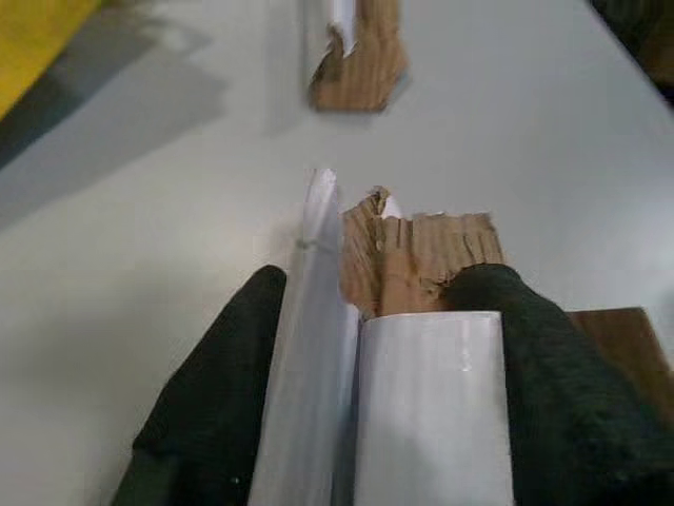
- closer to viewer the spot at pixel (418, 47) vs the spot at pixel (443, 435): The spot at pixel (443, 435).
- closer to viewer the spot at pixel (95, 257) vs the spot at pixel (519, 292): The spot at pixel (519, 292).
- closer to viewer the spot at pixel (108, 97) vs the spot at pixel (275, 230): The spot at pixel (275, 230).
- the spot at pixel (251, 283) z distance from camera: 88mm.
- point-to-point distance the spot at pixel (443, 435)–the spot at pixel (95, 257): 107mm.
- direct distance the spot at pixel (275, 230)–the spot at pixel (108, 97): 95mm.
